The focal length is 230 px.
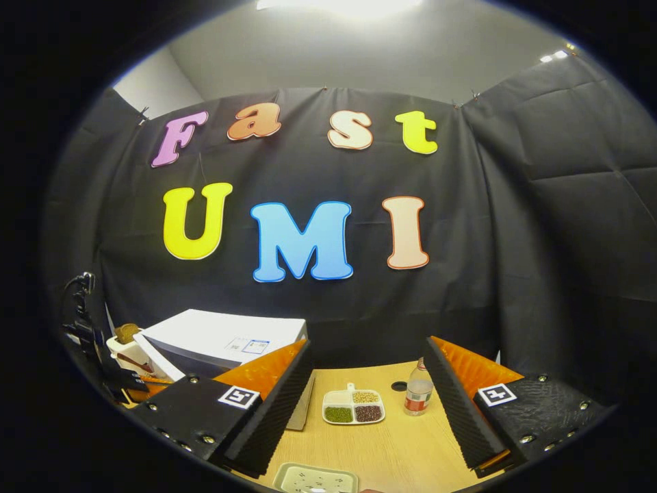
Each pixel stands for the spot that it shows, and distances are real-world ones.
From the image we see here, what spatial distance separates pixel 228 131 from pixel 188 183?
0.272 m

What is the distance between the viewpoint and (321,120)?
70.9 centimetres

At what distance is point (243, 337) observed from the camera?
1.369 feet

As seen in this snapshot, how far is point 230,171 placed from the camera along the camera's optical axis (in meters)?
0.696

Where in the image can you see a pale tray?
(315,478)

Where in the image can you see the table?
(392, 452)

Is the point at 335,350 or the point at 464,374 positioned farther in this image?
the point at 335,350

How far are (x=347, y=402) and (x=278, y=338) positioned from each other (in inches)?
10.28

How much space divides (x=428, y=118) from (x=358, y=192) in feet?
1.696

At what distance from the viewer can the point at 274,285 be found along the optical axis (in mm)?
700

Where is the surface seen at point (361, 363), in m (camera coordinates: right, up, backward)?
(0.101, -0.484, -0.685)

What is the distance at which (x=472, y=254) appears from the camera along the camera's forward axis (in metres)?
0.629

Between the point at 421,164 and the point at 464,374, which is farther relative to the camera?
the point at 421,164

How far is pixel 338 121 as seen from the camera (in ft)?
2.330

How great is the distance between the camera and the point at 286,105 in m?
0.705

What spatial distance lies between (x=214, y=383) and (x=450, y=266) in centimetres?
75.5

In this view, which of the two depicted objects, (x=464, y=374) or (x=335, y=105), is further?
(x=335, y=105)

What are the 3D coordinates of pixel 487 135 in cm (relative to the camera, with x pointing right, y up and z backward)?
(58.2, 49.9, -57.2)

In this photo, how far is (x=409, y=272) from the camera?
690 mm
